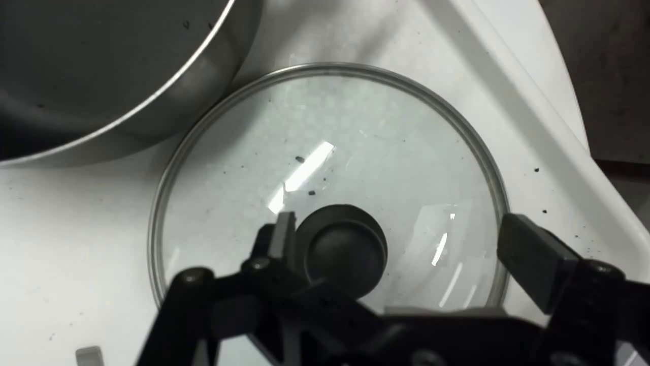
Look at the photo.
**Question:** Taking point (139, 109) as the reference, how far behind it is the round black knob at (345, 254) in depth (m)? Just the number.
**Answer:** 0.034

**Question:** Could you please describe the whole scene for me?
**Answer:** A clear glass lid with a metal rim and a round black knob lies on a white surface scattered with small dark specks. Part of a dark-lined metal pot or pan is at the upper left. The black jaws of an open gripper reach in from the bottom of the view.

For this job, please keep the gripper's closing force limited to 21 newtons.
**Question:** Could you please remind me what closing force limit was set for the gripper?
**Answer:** 21 newtons

**Question:** How far is point (579, 116) from me, looking through this camera (m)? Just the number.
**Answer:** 0.277

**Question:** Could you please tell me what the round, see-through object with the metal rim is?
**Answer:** A glass pot or pan lid

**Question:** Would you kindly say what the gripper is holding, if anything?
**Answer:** Nothing, as its jaws look open

